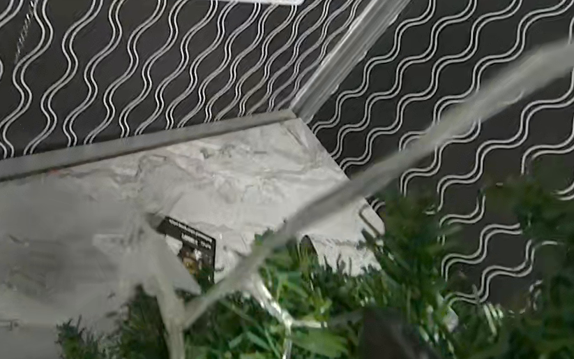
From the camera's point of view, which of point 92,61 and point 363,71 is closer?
point 92,61

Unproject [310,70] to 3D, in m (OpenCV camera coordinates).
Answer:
(0.039, -0.186, 0.864)

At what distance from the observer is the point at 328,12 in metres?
0.741

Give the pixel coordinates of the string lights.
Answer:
[457, 117]

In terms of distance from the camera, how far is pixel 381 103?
2.873 feet

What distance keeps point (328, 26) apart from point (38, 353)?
0.601 metres

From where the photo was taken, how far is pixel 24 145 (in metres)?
0.493

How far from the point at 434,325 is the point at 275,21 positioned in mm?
535

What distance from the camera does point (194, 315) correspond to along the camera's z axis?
0.191 meters

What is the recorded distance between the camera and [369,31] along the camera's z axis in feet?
2.757

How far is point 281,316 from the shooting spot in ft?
0.621

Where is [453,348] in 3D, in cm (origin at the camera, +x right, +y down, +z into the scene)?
(5.1, 4.8, 18.3)

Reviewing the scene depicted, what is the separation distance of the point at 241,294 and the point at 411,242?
6.9cm

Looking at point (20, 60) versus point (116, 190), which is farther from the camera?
point (116, 190)

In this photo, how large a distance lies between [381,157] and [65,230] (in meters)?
0.584

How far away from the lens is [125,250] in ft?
1.642

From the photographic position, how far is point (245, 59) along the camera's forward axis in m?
0.687

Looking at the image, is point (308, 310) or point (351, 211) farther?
point (351, 211)
